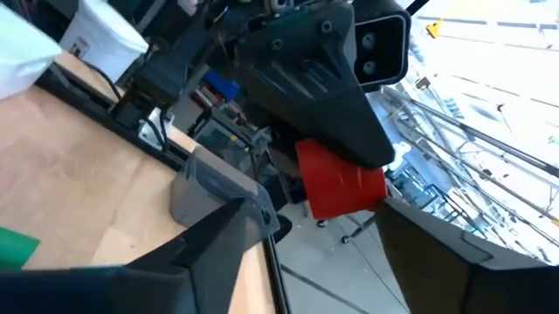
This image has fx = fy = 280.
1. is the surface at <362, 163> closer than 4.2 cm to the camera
No.
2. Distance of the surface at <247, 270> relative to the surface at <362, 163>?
Roughly 47 cm.
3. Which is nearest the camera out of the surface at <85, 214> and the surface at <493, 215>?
The surface at <85, 214>.
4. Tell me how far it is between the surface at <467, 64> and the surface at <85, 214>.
Roughly 497 cm.
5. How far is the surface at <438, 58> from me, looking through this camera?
Roughly 438 cm.
